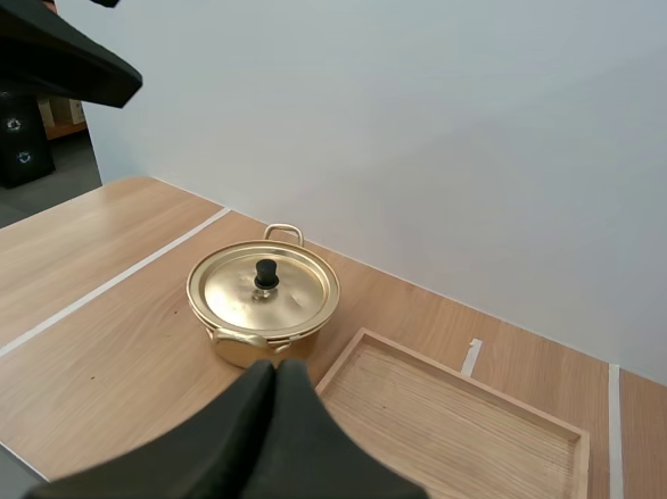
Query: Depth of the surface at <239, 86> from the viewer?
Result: 627 millimetres
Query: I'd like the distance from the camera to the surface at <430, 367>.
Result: 495 millimetres
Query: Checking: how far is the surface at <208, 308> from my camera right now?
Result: 457 millimetres
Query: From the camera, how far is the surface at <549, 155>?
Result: 477 millimetres
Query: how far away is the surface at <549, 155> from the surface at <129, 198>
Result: 643 millimetres
